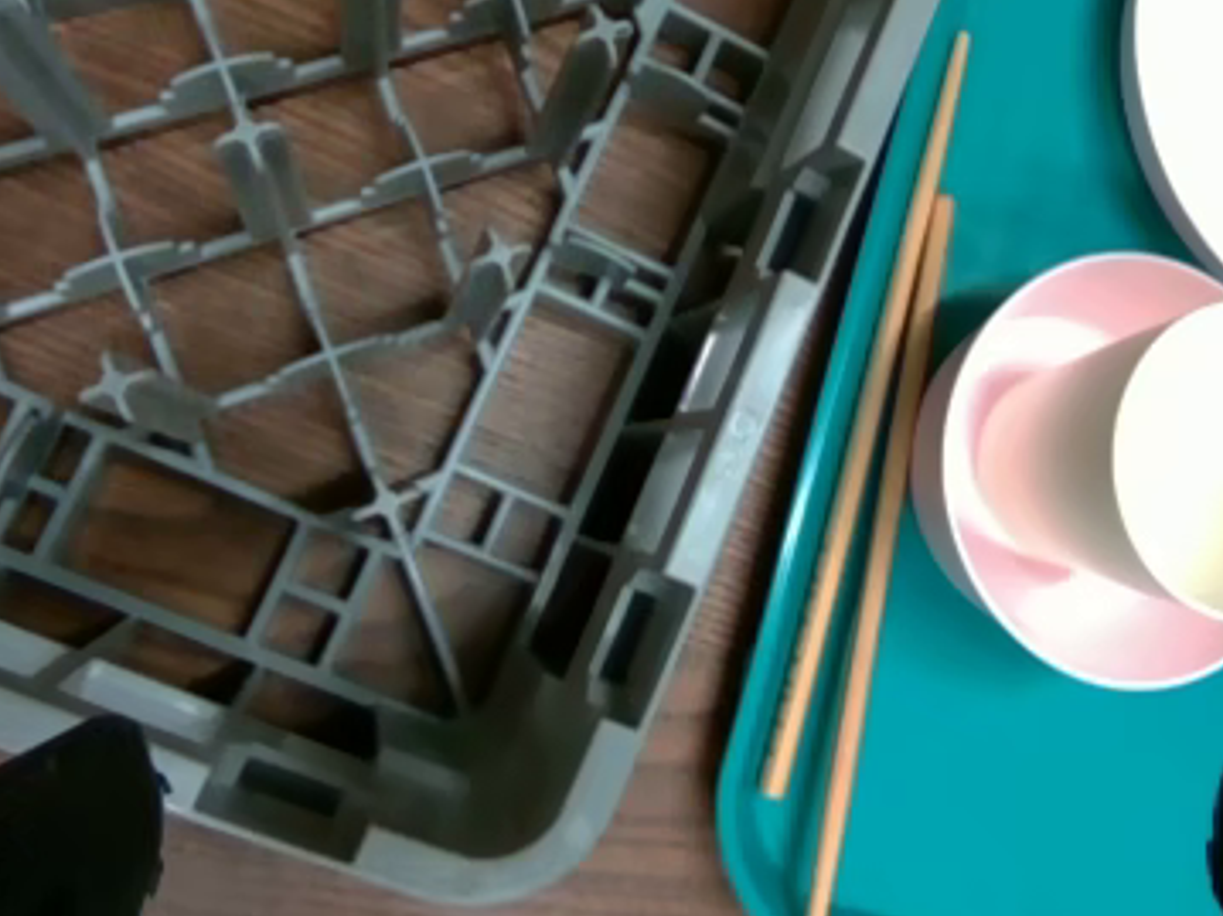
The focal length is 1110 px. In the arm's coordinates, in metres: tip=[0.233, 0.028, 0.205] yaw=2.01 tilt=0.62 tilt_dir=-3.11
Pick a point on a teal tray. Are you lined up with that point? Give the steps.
Teal tray: at (1023, 890)
Going straight down, the gripper lands at: (471, 590)
Offset right in the picture ≈ 0.168 m
Offset up in the picture ≈ -0.092 m
Picture right, in the arm's axes = (cos(yaw), sin(yaw)) = (cos(2.01), sin(2.01)) = (-0.425, 0.905)
Picture up, in the arm's axes = (-sin(yaw), cos(yaw)) = (-0.905, -0.425)
Move = offset right × picture right + offset up × picture up = 0.168 × (-0.425, 0.905) + (-0.092) × (-0.905, -0.425) = (0.012, 0.191) m
Goal = tip + move = (0.233, 0.028) + (0.012, 0.191) = (0.245, 0.219) m
Distance to move = √(0.012² + 0.191²) = 0.191 m
Lined up (within 0.02 m)? 0.191 ≥ 0.02, so no
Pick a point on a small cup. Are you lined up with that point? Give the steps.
Small cup: at (1177, 454)
Going straight down, the gripper lands at: (471, 590)
Offset right in the picture ≈ 0.157 m
Offset up in the picture ≈ 0.037 m
Picture right, in the arm's axes = (cos(yaw), sin(yaw)) = (cos(2.01), sin(2.01)) = (-0.425, 0.905)
Picture up, in the arm's axes = (-sin(yaw), cos(yaw)) = (-0.905, -0.425)
Move = offset right × picture right + offset up × picture up = 0.157 × (-0.425, 0.905) + 0.037 × (-0.905, -0.425) = (-0.100, 0.126) m
Goal = tip + move = (0.233, 0.028) + (-0.100, 0.126) = (0.133, 0.154) m
Distance to move = √((-0.100)² + 0.126²) = 0.161 m
Lined up (within 0.02 m)? 0.161 ≥ 0.02, so no
